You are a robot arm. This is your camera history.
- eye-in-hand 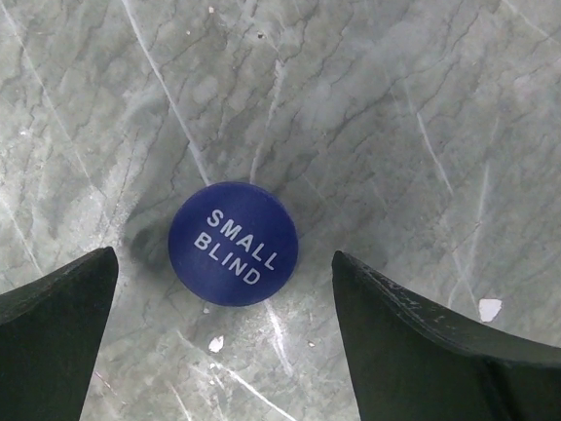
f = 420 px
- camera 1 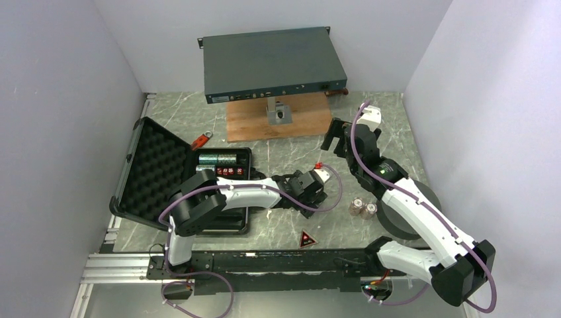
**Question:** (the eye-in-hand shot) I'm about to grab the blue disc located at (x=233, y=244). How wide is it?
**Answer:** Roughly 48 mm

